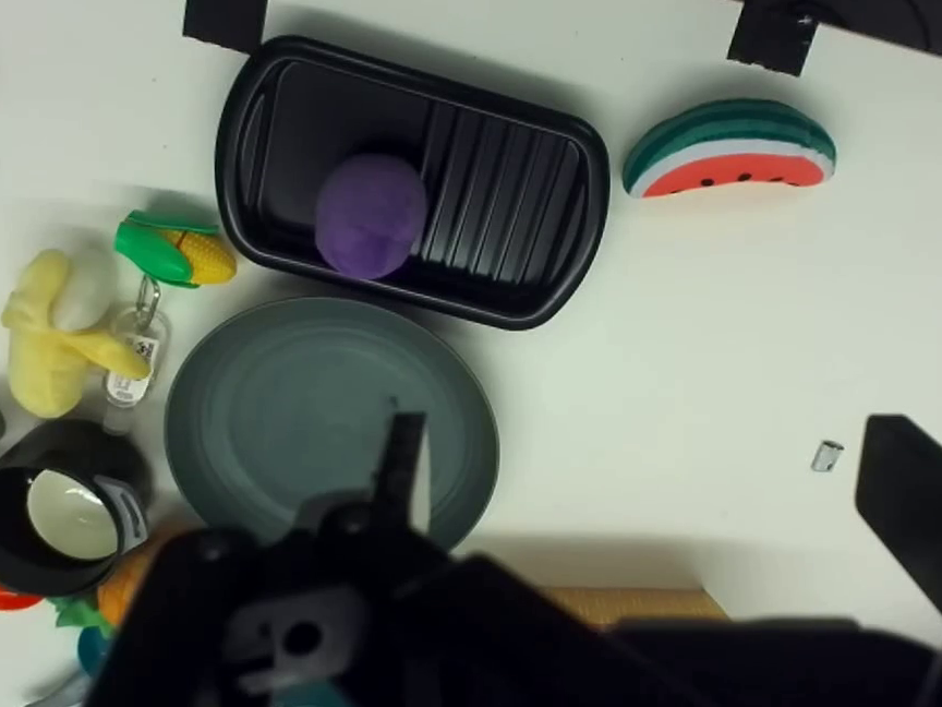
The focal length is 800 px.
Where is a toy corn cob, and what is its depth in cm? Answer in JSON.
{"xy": [173, 251], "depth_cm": 53.5}
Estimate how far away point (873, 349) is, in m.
0.59
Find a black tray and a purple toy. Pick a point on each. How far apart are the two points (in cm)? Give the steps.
Black tray: at (504, 210), depth ≈ 54.6 cm
Purple toy: at (370, 217), depth ≈ 49.9 cm
Offset across the image ≈ 8.6 cm
Depth offset = 54.6 - 49.9 = 4.7 cm
Distance = √(offset across the image² + depth offset²) = √(8.6² + 4.7²) = 9.8 cm
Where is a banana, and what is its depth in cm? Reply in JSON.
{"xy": [45, 375], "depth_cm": 54.4}
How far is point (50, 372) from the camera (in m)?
0.55
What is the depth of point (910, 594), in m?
0.68
